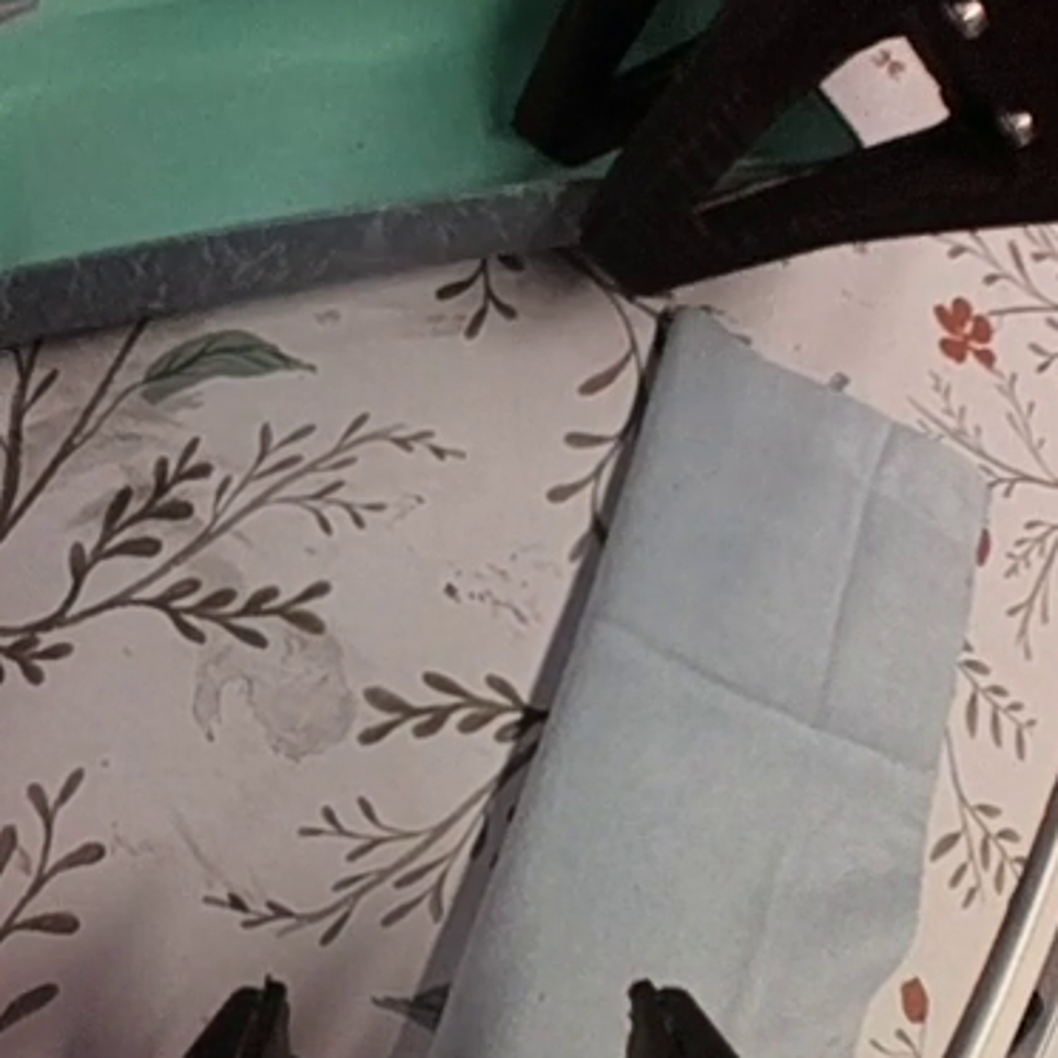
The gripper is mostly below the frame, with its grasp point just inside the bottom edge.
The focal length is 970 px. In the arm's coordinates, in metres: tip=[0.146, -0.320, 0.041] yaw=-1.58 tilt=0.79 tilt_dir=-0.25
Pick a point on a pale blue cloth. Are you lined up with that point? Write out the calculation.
Pale blue cloth: pixel (715, 840)
Spot straight below the gripper: (401, 984)
Offset right in the picture ~ 0.049 m
Offset up in the picture ~ 0.020 m
Picture right, in the arm's axes = (cos(yaw), sin(yaw)) = (cos(-1.58), sin(-1.58)) = (-0.009, -1.000)
Picture up, in the arm's axes = (-sin(yaw), cos(yaw)) = (1.000, -0.009)
Move = offset right * picture right + offset up * picture up = 0.049 * (-0.009, -1.000) + 0.020 * (1.000, -0.009) = (0.020, -0.049) m
Goal = tip + move = (0.146, -0.320) + (0.020, -0.049) = (0.166, -0.369) m
Length of the move = sqrt(0.020**2 + (-0.049)**2) = 0.053 m
Lined up (within 0.02 m)? 0.053 >= 0.02, so no
